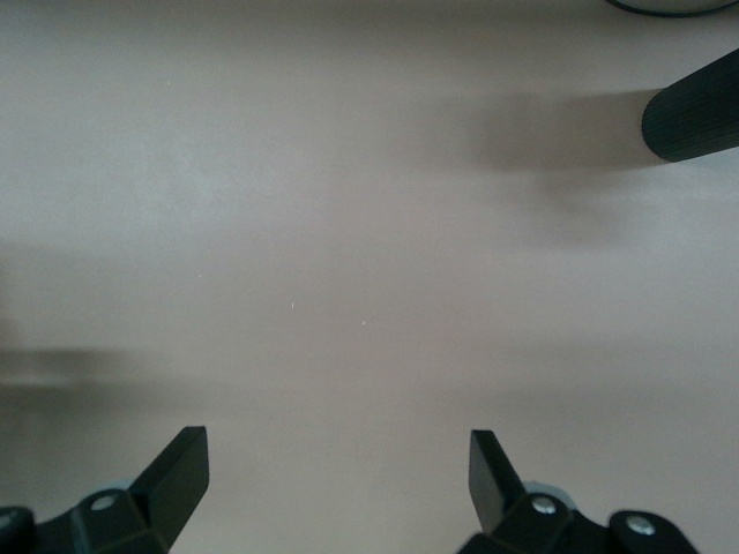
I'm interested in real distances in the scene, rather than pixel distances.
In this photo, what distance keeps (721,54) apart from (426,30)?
14.69 inches

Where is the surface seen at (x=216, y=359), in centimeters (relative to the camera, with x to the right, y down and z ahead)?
(-21.5, 11.1, 61.4)

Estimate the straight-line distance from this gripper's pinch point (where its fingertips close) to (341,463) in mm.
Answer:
502

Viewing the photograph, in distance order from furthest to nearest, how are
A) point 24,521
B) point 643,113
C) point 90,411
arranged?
point 90,411, point 643,113, point 24,521

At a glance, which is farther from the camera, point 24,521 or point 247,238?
point 247,238

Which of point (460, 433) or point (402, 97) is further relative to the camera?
point (460, 433)

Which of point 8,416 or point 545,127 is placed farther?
point 8,416

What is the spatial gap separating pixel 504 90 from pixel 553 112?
0.070 metres

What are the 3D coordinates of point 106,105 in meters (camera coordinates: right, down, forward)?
(-0.353, -0.230, 0.588)

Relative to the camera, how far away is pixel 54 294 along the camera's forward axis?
24.10 inches

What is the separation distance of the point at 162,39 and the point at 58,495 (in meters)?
0.653

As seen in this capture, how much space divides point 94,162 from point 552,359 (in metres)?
0.672

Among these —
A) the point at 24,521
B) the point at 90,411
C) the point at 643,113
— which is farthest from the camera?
the point at 90,411

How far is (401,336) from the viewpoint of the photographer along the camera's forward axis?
605 millimetres

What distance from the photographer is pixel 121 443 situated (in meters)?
0.629

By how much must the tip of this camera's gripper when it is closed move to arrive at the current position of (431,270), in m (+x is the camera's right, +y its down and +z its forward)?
(0.089, -0.071, 0.433)

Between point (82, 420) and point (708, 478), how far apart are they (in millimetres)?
878

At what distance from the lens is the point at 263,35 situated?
0.575 metres

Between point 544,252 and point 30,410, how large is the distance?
0.747m

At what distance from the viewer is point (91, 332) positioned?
2.019 ft

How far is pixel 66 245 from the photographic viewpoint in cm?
60.5

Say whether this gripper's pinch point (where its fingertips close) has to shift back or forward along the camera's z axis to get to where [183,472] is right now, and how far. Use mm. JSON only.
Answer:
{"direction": "back", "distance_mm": 34}

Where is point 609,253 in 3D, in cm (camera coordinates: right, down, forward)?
(31.3, -3.4, 58.8)

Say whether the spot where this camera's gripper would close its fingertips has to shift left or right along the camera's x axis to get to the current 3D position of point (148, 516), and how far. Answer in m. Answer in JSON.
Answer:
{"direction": "left", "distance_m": 0.047}

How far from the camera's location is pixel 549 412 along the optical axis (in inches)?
23.99

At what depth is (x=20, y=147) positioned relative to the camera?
595mm

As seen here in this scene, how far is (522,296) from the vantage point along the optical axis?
596 mm
